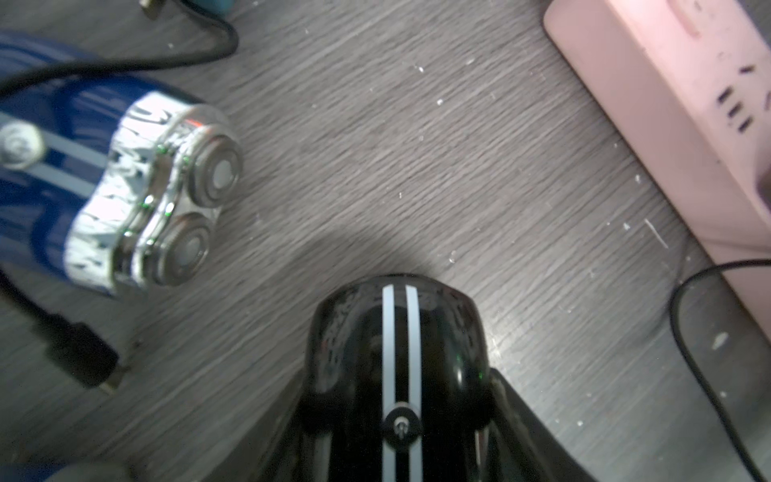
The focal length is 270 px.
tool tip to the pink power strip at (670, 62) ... 145 millimeters
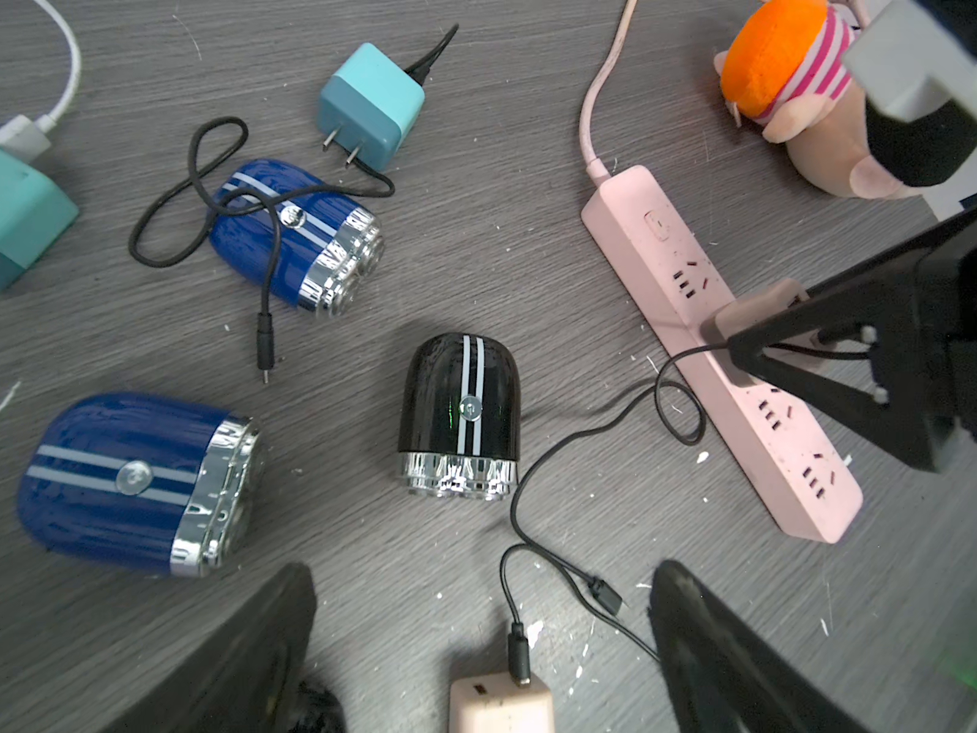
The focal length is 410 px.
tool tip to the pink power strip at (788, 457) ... 223 millimeters
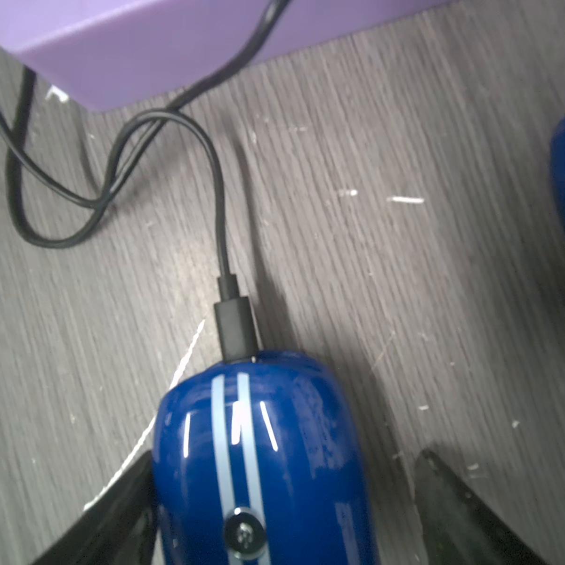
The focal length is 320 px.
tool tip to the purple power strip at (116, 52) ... 120 millimeters
